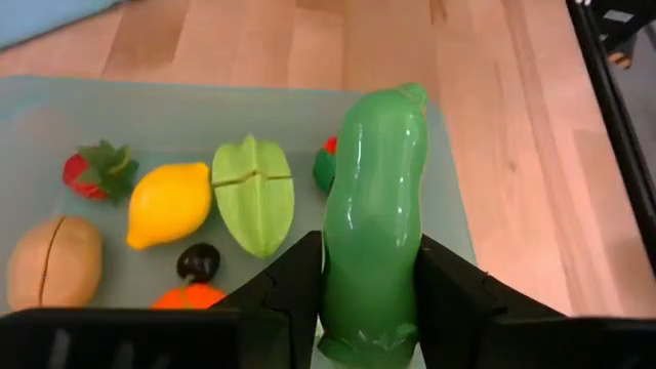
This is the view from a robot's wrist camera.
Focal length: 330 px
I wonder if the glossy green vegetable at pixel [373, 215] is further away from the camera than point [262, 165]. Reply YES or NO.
NO
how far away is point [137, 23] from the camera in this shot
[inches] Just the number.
10.8
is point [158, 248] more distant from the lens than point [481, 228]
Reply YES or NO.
NO
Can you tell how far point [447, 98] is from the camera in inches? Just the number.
12.2
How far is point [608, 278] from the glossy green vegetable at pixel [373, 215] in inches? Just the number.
11.6
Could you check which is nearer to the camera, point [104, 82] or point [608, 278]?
point [104, 82]
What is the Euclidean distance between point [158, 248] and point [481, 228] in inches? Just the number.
9.4
